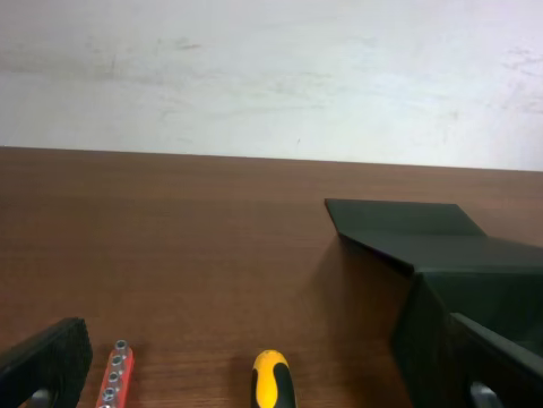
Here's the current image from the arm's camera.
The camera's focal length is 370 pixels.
Q: What's the distance from my viewpoint to the surface at column 208, row 292? Reply in plain English.
A: The depth is 346 mm.
Q: Which object, the surface at column 131, row 119 or the surface at column 540, row 142, has more distance to the camera? Reply in plain English.
A: Looks like the surface at column 540, row 142.
Q: Based on this photo, what's the distance between the surface at column 131, row 119 and the surface at column 113, row 224? Reply in plain English.
A: 226 mm
Q: depth from camera for the surface at column 227, row 146
Reply in plain English.
A: That's 623 mm.
Q: Can you tell me whether the surface at column 518, row 158 or the surface at column 222, row 68 is closer to the camera? Reply in plain English.
A: The closer one is the surface at column 222, row 68.
